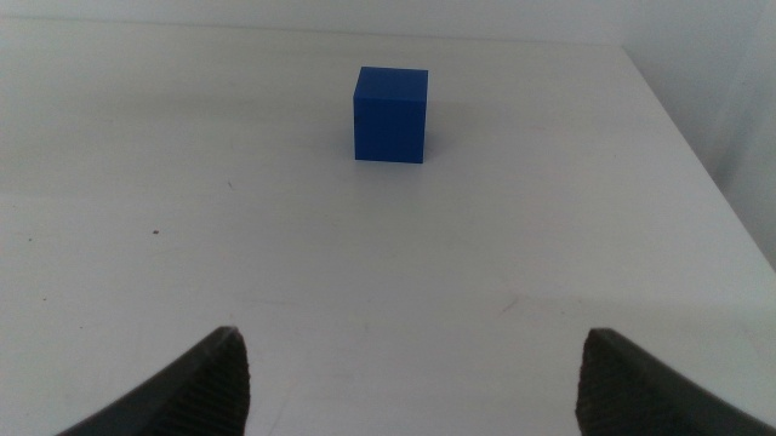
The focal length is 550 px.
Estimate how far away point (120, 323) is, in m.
0.288
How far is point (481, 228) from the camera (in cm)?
36.0
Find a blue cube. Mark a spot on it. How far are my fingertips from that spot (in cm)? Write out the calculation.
Where the fingertips would meet: pixel (418, 362), depth: about 11.9 cm
Blue cube: pixel (391, 112), depth: about 38.4 cm
Forward = object depth - fingertip depth = 38.4 - 11.9 = 26.5 cm
Right of the fingertips: about -0.5 cm
Down from the fingertips: about -10.5 cm
Straight-line distance = sqrt(forward^2 + right^2 + down^2) = sqrt(26.5^2 + (-0.5)^2 + (-10.5)^2) = 28.5 cm
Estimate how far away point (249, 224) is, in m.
0.355
